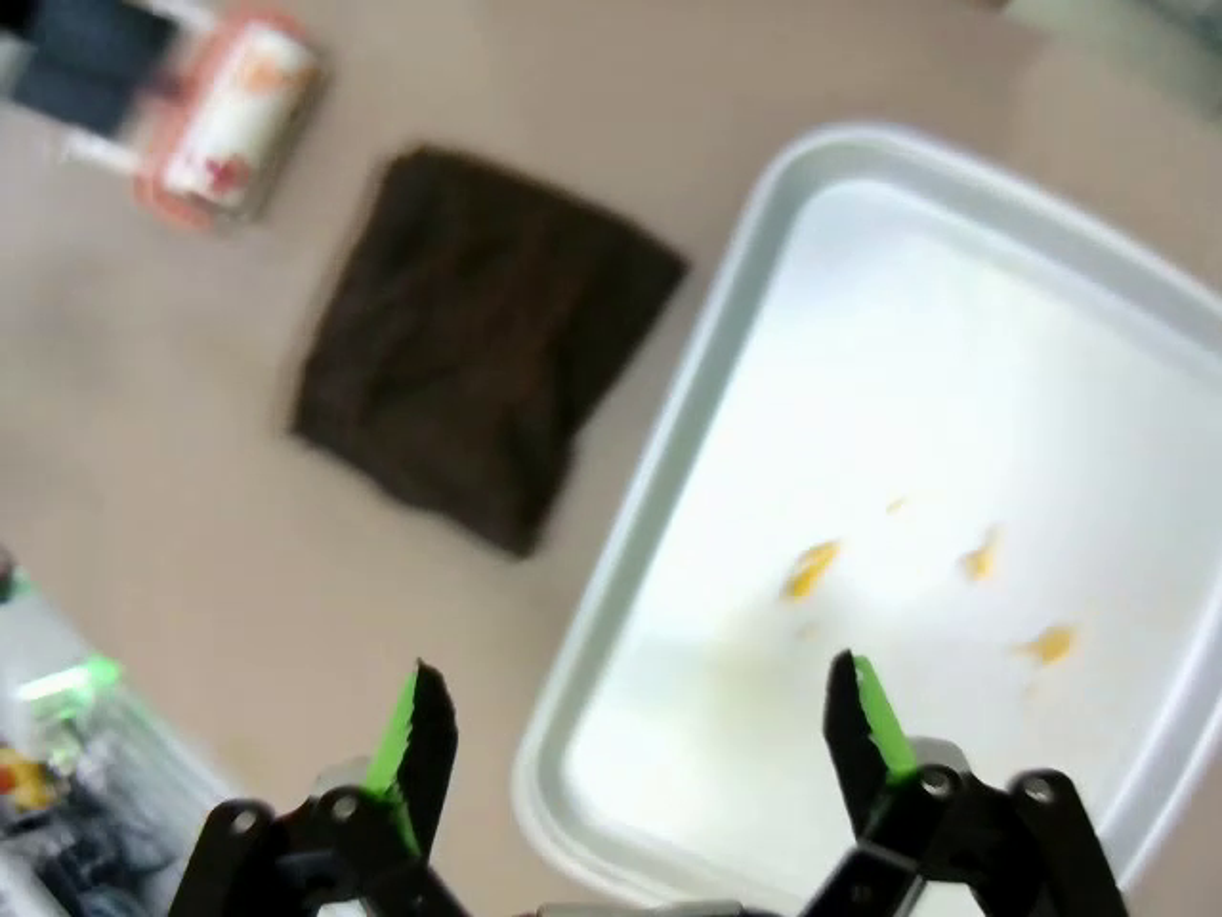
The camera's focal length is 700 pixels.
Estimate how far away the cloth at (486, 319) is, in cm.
33.0
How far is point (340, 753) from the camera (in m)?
0.342
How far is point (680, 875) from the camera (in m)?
0.287
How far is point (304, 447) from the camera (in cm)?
34.7
